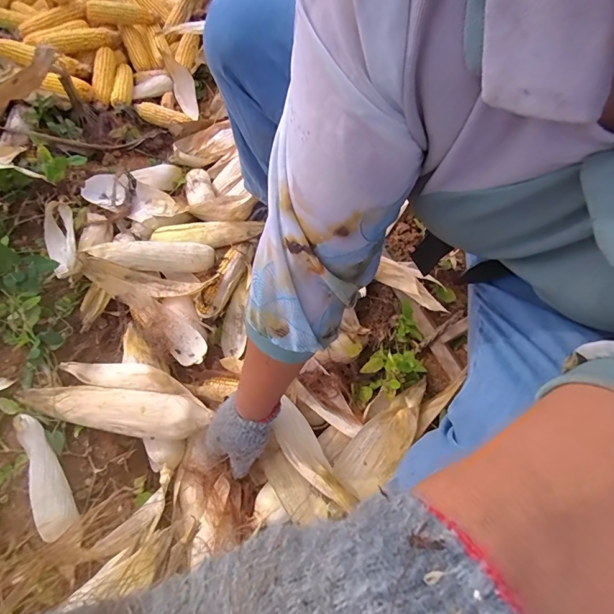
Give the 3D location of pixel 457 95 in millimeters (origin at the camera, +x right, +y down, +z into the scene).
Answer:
(71, -100, 182)

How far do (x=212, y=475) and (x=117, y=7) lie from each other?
51.73 inches

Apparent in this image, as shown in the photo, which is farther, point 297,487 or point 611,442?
point 297,487

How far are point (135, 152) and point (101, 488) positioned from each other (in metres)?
0.771

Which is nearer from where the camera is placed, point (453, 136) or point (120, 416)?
point (453, 136)

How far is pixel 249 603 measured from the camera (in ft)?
0.328

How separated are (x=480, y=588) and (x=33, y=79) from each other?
3.507 ft

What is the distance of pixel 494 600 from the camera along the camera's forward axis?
9.0 cm

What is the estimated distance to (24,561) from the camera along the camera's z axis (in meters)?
0.501

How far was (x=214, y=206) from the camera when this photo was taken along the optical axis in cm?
72.4

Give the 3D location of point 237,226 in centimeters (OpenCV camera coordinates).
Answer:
(-13.6, -15.7, 73.3)

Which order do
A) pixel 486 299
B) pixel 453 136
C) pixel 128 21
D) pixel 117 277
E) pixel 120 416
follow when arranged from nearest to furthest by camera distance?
1. pixel 453 136
2. pixel 486 299
3. pixel 120 416
4. pixel 117 277
5. pixel 128 21

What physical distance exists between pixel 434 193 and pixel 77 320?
0.606 m

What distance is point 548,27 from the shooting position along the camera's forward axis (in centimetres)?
13.7

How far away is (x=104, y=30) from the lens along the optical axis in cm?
100.8

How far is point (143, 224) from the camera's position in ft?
2.456

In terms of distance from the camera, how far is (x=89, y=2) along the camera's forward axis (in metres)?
1.028

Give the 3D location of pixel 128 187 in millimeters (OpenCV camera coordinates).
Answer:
(-369, -247, 762)

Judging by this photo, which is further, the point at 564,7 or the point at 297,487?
the point at 297,487

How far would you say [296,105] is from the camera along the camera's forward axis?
231mm

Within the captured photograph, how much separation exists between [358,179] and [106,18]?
1.235 meters

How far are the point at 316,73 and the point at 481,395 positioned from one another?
24.6 centimetres

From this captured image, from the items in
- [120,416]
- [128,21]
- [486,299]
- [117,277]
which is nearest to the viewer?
[486,299]
